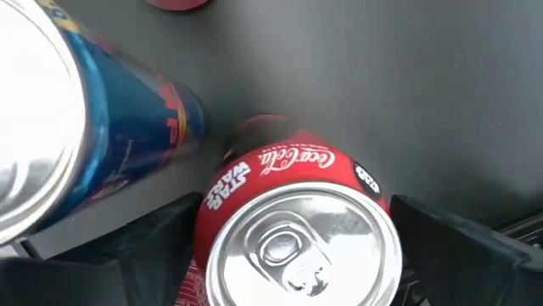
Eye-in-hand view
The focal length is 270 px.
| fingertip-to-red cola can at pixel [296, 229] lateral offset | Left 0.3 cm. |
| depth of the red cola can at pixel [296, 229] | 7.7 cm. |
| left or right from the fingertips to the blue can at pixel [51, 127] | Left. |
